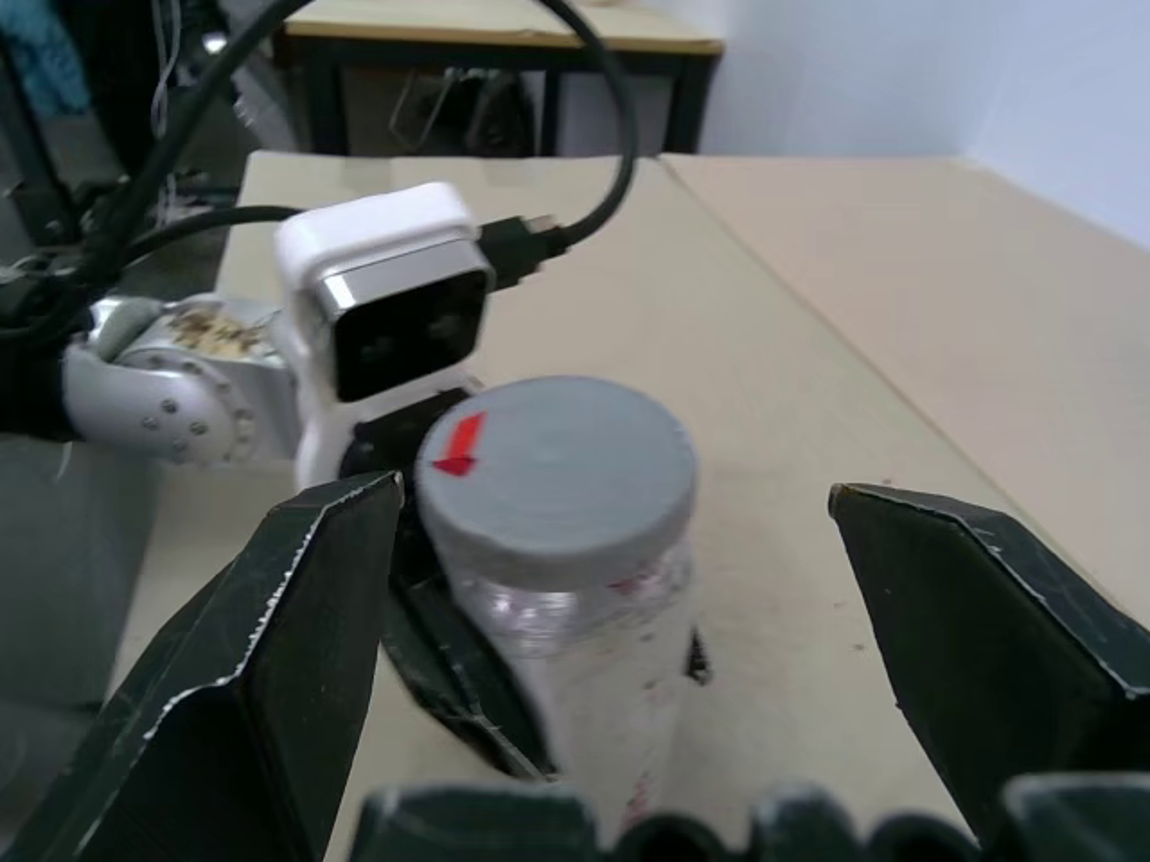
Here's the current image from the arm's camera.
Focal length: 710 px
**Question:** Grasp planning: width of the grey lid at <577, 492>? Write numbers in words.
**Answer:** five centimetres

**Question:** The grey lid at <577, 492> is how far from the camera? Write numbers in words.
**Answer:** twelve centimetres

